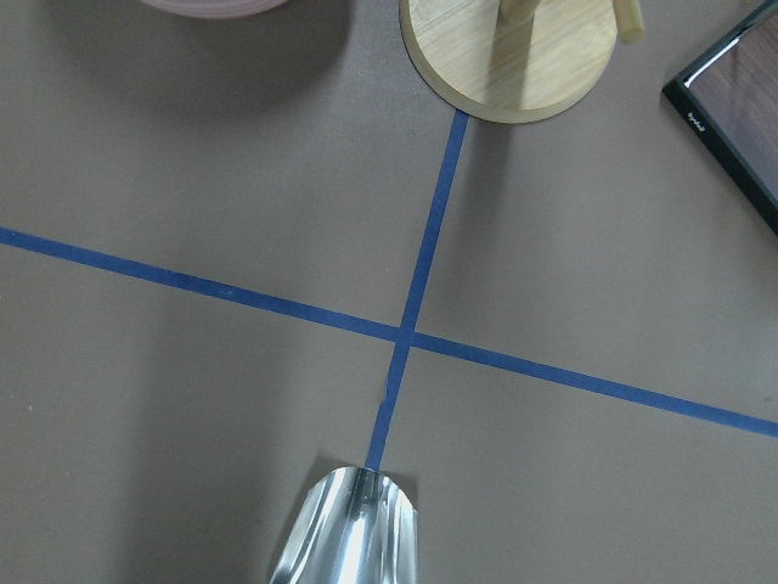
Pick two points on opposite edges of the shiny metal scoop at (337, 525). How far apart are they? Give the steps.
Physical size ≈ 7.7 cm
Endpoints: (293, 525), (416, 525)
Size in pixels = 416 − 293 = 123 px
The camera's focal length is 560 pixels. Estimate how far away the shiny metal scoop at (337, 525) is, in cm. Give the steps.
Depth = focal length × physical size / size in pixels = 560 × 7.7 / 123 = 35.1 cm
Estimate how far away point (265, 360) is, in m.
0.367
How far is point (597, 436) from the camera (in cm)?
38.2
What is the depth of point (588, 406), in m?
0.382
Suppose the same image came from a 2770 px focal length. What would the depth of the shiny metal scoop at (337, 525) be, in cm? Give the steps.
Depth = focal length × physical size / size in pixels = 2770 × 7.7 / 123 = 173.4 cm
